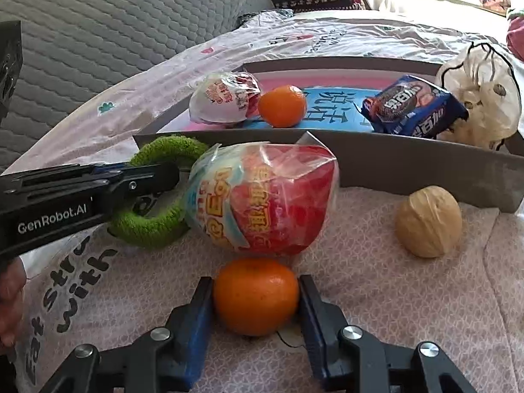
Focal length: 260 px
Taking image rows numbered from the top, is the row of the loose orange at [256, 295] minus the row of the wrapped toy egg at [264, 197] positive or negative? positive
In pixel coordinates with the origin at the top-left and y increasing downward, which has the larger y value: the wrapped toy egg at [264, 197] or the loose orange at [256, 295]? the loose orange
